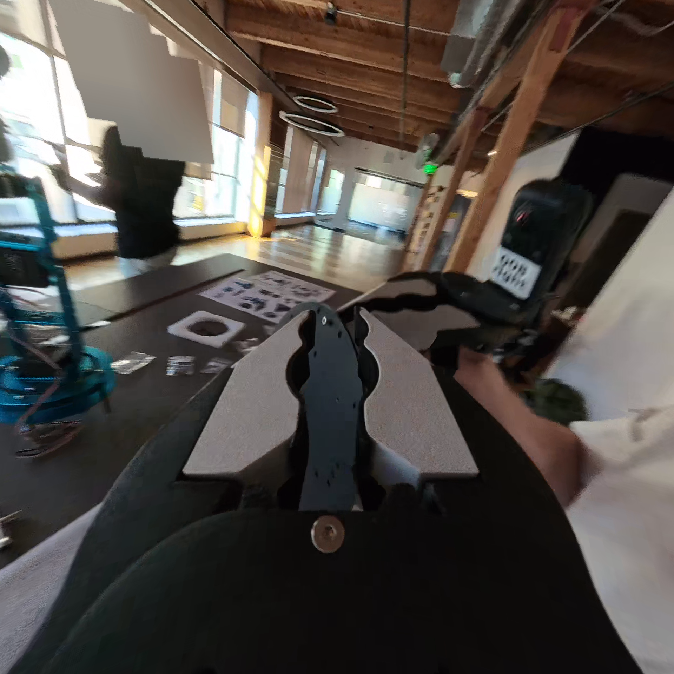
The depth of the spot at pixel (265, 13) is 4.1m.
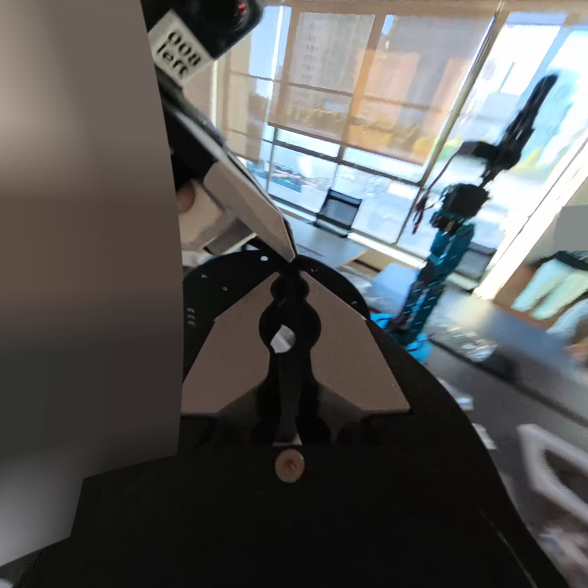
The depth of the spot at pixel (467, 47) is 2.5m.
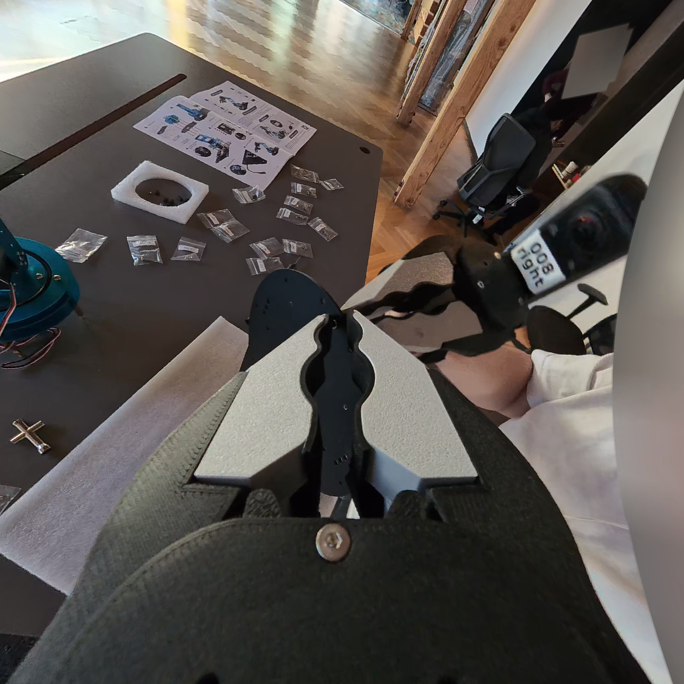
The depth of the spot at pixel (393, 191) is 3.1m.
